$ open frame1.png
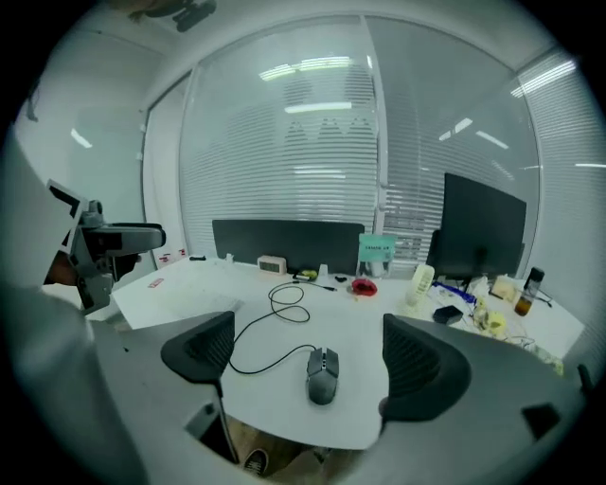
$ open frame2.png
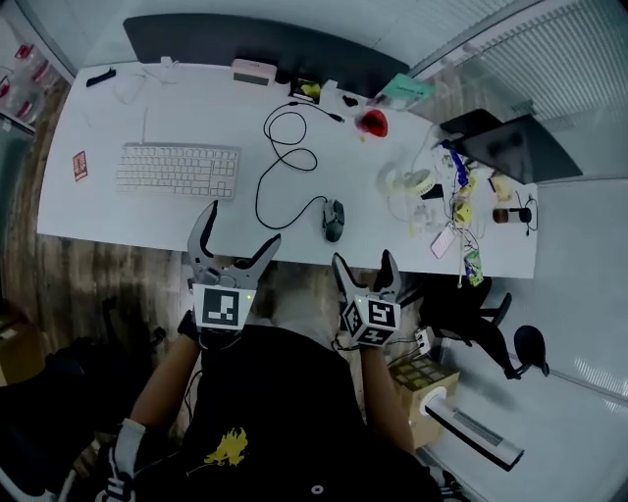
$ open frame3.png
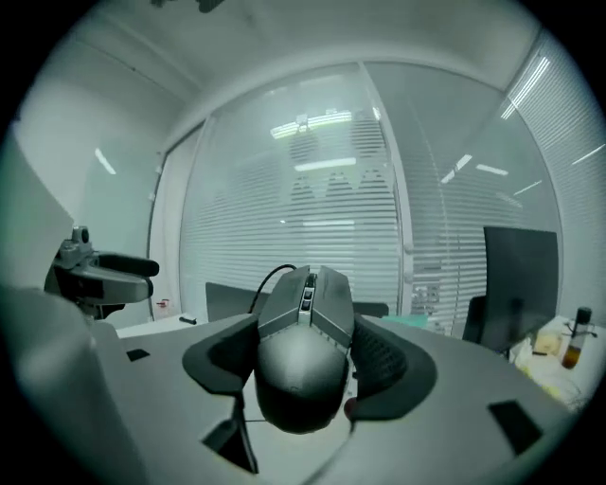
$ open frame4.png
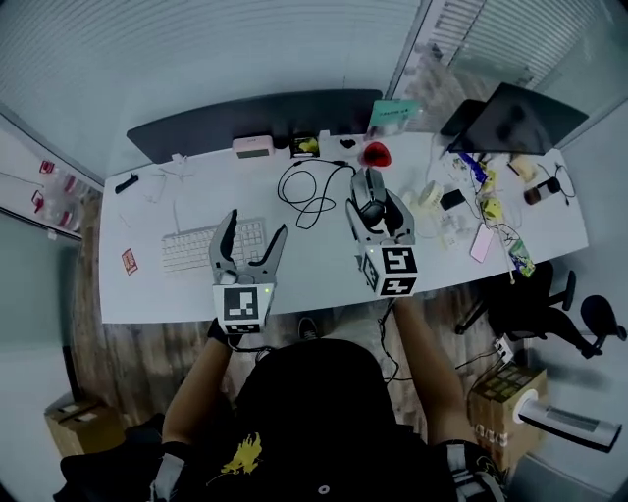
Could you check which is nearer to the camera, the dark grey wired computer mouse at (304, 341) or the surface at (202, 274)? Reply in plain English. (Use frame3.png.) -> Going with the dark grey wired computer mouse at (304, 341).
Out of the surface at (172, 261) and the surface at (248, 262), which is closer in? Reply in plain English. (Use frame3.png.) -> Should be the surface at (248, 262).
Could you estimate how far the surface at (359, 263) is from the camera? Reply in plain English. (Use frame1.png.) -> 0.598 m from the camera.
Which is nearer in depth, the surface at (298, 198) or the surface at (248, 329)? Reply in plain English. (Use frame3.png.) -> It looks like the surface at (248, 329) is nearer.
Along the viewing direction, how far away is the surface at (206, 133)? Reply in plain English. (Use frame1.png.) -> Somewhere near 0.713 m.
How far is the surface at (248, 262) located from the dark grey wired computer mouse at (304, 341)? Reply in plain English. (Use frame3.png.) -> Somewhere around 0.629 m.
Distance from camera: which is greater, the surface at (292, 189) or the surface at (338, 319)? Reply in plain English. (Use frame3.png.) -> The farther one is the surface at (292, 189).
